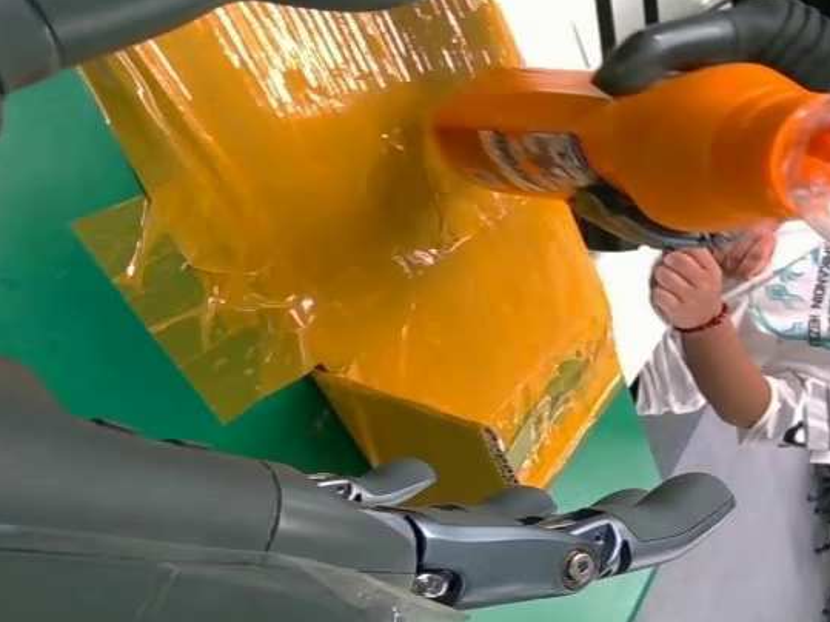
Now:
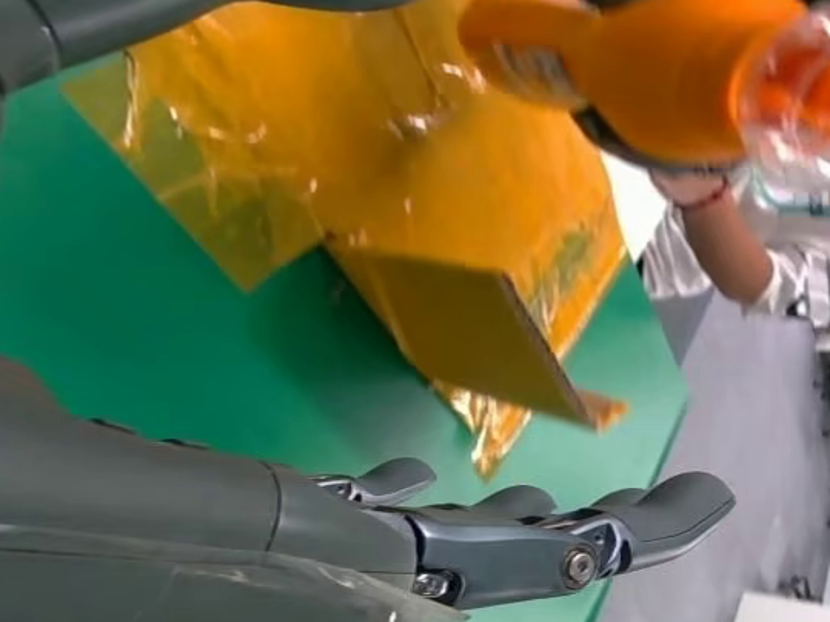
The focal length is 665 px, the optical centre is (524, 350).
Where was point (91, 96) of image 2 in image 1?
[102, 232]
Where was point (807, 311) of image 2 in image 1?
[805, 439]
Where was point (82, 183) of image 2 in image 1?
[79, 319]
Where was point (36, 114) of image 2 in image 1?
[43, 253]
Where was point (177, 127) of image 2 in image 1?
[182, 261]
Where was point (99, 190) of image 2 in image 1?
[95, 325]
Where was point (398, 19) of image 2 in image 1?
[410, 158]
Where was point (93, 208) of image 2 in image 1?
[86, 343]
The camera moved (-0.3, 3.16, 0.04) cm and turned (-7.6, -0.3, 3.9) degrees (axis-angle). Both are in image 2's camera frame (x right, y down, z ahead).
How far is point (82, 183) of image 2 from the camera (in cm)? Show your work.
Same point in image 1: (79, 319)
Lens distortion: small
With the camera's turn undone = (79, 319) rotated by (7.6, 0.3, -3.9) degrees = (75, 261)
Disparity in y = 261 - 183 = 78 px
Pixels from centre = 261 - 350 = -89 px
Depth = (focal length * move down - pixels from centre * move ahead) / disparity = (665 * 3.16 - (-89) * 0.04) / 78 = (2101.4 - (-3.56)) / 78 = 2104.96 / 78 = 27.0 cm
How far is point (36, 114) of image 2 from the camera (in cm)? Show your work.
Same point in image 1: (43, 253)
Lens distortion: small
With the camera's turn undone = (43, 253) rotated by (7.6, 0.3, -3.9) degrees = (28, 195)
Disparity in y = 195 - 114 = 81 px
Pixels from centre = 195 - 350 = -155 px
Depth = (focal length * move down - pixels from centre * move ahead) / disparity = (665 * 3.16 - (-155) * 0.04) / 81 = (2101.4 - (-6.2)) / 81 = 2107.6 / 81 = 26.0 cm
